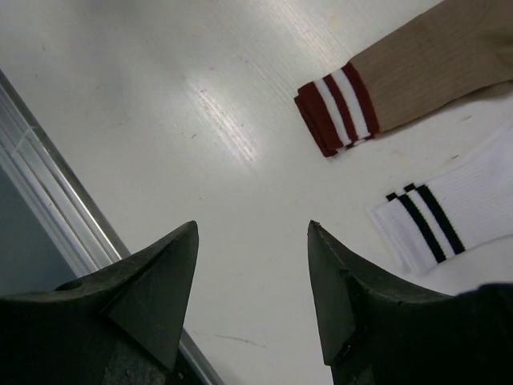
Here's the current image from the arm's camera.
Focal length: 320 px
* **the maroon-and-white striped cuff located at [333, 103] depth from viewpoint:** 12.0 inches
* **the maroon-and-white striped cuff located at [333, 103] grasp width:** 2.5 inches
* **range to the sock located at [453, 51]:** 10.6 inches
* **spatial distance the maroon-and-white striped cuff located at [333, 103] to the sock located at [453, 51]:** 4.3 inches
